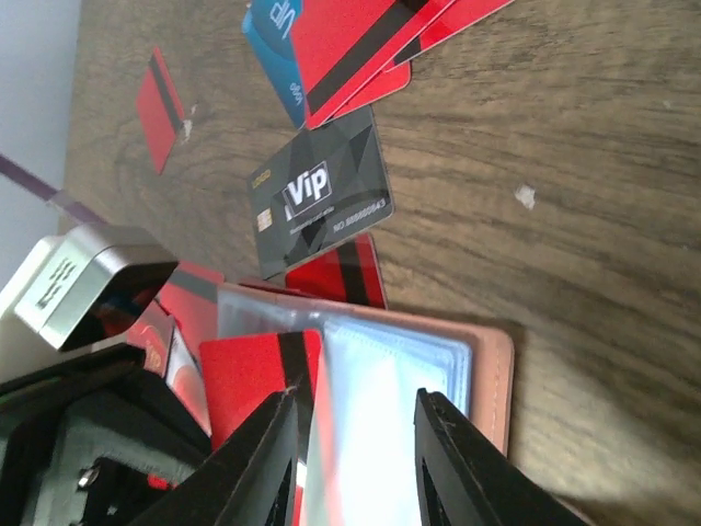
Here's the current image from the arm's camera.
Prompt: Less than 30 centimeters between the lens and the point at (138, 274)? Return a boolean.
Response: true

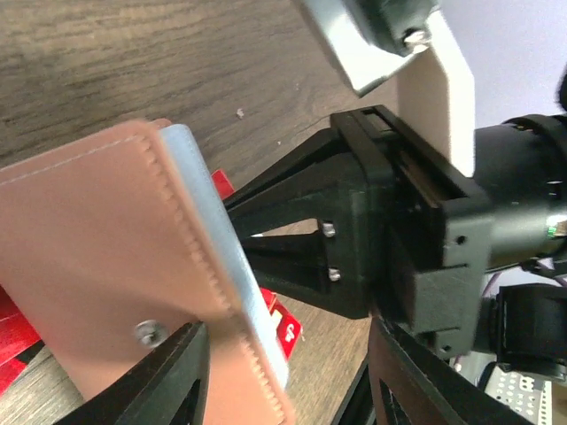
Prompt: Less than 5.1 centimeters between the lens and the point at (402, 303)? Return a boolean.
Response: false

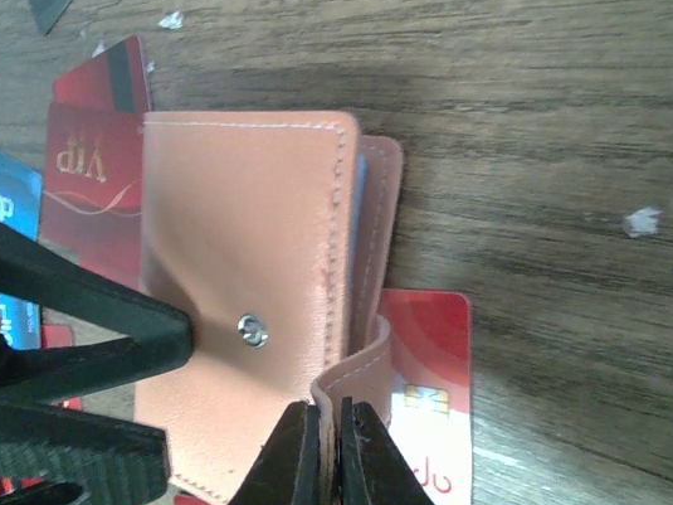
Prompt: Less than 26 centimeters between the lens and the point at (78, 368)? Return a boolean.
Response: true

